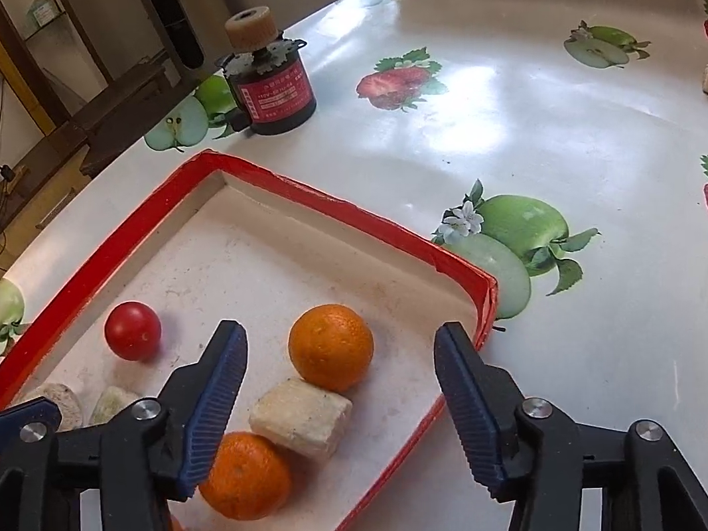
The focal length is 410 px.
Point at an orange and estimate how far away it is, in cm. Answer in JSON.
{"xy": [330, 347], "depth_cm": 14.9}
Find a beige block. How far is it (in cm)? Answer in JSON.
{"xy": [300, 417], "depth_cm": 13.3}
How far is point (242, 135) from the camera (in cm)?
31.1
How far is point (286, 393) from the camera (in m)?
0.14
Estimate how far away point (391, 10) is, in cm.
39.8
